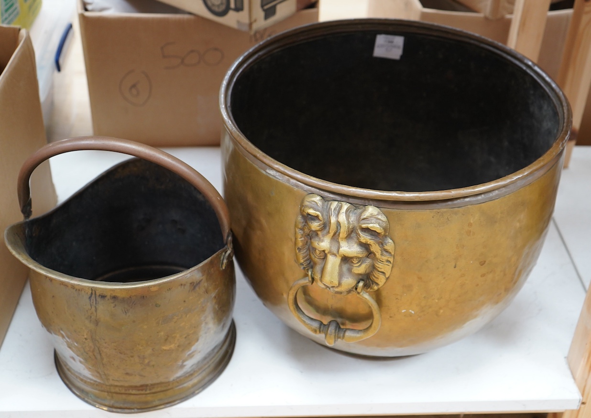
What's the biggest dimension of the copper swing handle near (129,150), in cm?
22.7 cm
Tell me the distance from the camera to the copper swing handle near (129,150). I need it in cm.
116.0 cm
